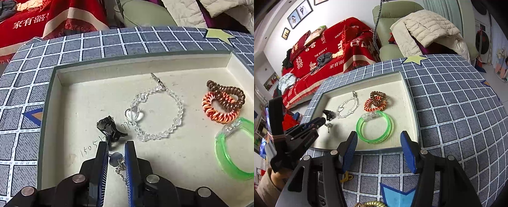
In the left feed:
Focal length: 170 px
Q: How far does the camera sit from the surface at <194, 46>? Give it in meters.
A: 0.310
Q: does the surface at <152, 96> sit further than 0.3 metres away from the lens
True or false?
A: False.
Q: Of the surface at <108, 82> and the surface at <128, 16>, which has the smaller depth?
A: surface at <108, 82>
